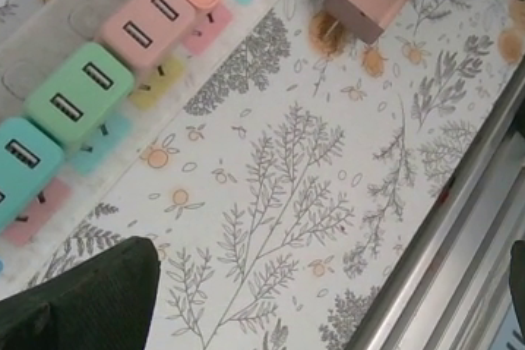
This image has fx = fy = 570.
Is the teal plug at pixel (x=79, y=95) thinner than 5 centimeters across? Yes or no? yes
which way should the teal plug move sideways to be horizontally centered in the image? one word please. right
